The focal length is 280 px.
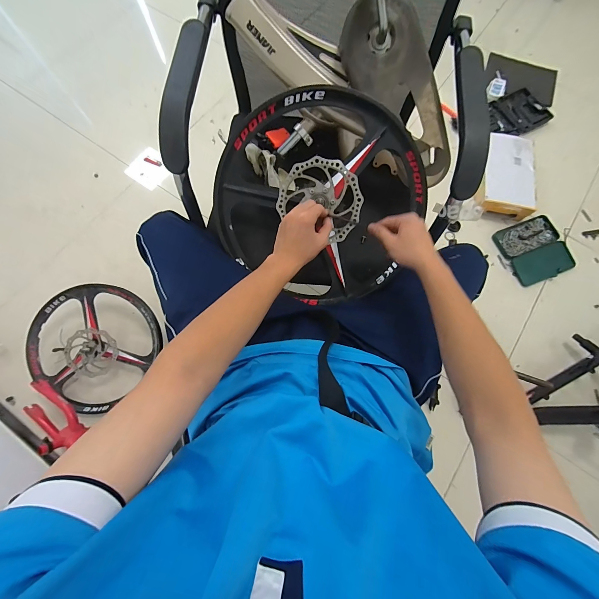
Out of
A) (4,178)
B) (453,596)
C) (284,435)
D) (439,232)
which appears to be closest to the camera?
(453,596)

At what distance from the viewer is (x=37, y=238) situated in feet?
3.613

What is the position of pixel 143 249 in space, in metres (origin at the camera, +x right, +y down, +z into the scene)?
(-0.317, -0.103, 0.571)

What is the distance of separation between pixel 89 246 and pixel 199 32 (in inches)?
37.35

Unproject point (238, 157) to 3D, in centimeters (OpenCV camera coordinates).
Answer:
(-12.0, -28.2, 55.8)

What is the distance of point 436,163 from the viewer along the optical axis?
57.4 cm

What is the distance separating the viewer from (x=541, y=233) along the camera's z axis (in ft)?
3.665

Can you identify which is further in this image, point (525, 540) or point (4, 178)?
point (4, 178)

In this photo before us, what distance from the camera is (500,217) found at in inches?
43.84

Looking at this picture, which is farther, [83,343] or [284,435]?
[83,343]

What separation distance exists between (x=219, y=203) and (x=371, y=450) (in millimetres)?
502

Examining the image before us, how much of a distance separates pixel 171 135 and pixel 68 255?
0.954 m

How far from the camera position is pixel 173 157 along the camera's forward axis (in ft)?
1.514

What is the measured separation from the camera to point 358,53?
515 mm

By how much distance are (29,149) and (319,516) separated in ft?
5.885

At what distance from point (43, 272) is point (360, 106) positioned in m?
1.223

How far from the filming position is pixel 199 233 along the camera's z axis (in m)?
0.565

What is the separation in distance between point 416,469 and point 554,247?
125.5 centimetres

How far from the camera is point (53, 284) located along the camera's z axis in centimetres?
103.6

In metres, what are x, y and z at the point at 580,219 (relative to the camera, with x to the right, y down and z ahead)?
(1.154, -0.330, 1.152)

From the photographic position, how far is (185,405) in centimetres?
28.3

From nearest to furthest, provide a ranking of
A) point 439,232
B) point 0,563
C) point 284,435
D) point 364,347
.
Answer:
point 0,563 → point 284,435 → point 364,347 → point 439,232

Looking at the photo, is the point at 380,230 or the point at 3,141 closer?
the point at 380,230
